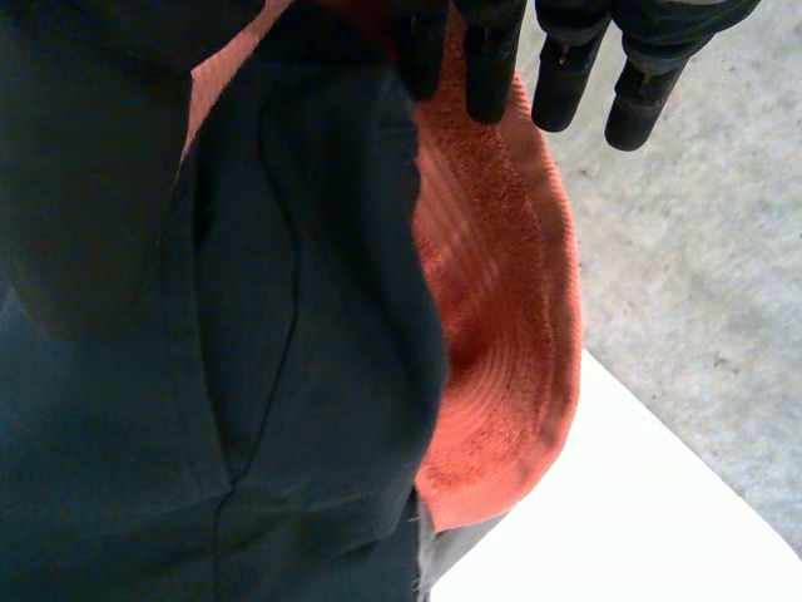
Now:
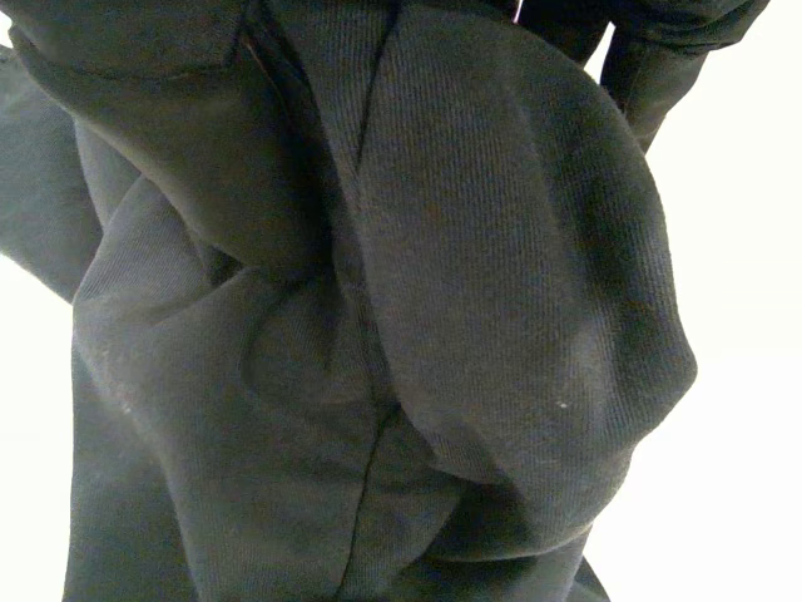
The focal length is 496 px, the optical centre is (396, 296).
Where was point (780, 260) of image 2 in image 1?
[673, 315]
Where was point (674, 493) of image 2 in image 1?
[566, 522]
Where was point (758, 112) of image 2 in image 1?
[664, 179]
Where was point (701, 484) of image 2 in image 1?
[590, 515]
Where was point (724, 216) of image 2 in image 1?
[630, 270]
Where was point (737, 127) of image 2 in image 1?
[645, 191]
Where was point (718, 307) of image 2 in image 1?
[620, 352]
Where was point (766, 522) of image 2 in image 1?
[642, 550]
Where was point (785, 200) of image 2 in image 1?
[681, 261]
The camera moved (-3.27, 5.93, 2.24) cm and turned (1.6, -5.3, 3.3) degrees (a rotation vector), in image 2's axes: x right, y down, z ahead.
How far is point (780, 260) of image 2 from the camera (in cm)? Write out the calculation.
Same point in image 1: (673, 315)
Lens distortion: small
Corrected for the turn = (673, 315) rotated by (-1.6, 5.3, -3.3) degrees = (738, 312)
Shift in y = 312 - 260 = 52 px
Pixels from centre = 312 - 296 = 16 px
Depth = (focal length * move down - pixels from centre * move ahead) / shift = (496 * 5.93 - 16 * 2.24) / 52 = (2941.28 - 35.84) / 52 = 2905.44 / 52 = 55.9 cm
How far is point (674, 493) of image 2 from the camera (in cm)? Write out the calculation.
Same point in image 1: (566, 522)
Lens distortion: small
Corrected for the turn = (566, 522) rotated by (-1.6, 5.3, -3.3) degrees = (636, 536)
Shift in y = 536 - 493 = 43 px
Pixels from centre = 536 - 296 = 240 px
Depth = (focal length * move down - pixels from centre * move ahead) / shift = (496 * 5.93 - 240 * 2.24) / 43 = (2941.28 - 537.6) / 43 = 2403.68 / 43 = 55.9 cm
